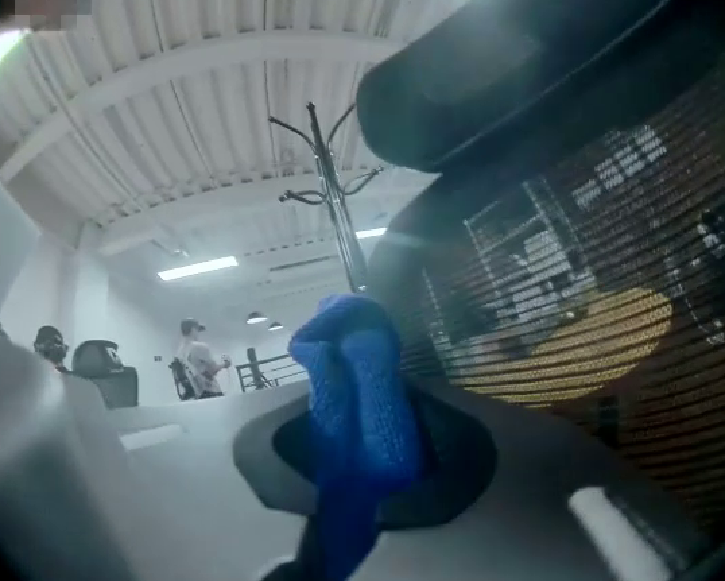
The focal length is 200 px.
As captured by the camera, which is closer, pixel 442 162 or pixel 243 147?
pixel 442 162

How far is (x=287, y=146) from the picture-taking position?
1783mm

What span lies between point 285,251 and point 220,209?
2.041 meters

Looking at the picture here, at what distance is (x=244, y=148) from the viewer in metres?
1.626

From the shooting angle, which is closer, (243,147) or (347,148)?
(243,147)

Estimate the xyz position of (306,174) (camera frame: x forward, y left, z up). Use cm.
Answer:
(225.4, 71.0, 143.2)

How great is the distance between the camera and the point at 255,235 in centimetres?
318.1

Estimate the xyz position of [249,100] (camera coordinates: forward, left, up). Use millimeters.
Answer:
(1171, 974, 1570)

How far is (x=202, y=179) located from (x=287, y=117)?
1207mm

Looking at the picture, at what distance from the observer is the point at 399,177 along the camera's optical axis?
2533mm

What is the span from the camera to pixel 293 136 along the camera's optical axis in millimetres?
1688

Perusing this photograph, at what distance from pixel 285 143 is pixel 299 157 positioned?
0.257 metres

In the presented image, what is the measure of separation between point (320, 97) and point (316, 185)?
1.025m

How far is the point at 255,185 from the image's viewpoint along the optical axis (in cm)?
209.3

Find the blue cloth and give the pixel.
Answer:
[353, 402]

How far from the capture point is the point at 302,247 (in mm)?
4105

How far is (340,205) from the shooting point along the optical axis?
0.518 meters
